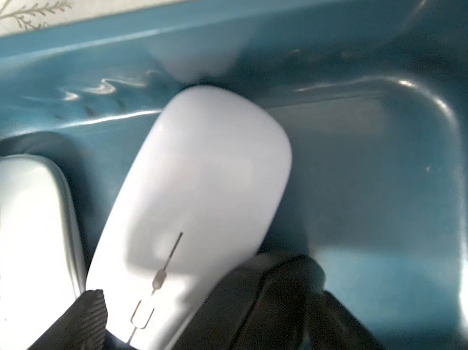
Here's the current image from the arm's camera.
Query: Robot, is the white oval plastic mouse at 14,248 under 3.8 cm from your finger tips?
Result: No.
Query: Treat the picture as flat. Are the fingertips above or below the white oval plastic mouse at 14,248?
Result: Below.
